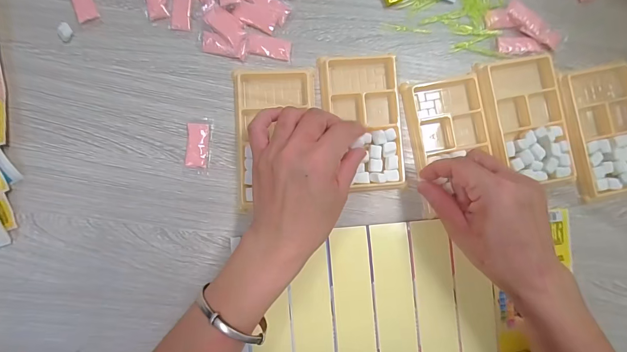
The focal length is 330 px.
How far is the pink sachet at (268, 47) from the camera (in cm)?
32.6
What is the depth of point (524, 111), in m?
0.33
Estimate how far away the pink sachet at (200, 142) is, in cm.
31.7
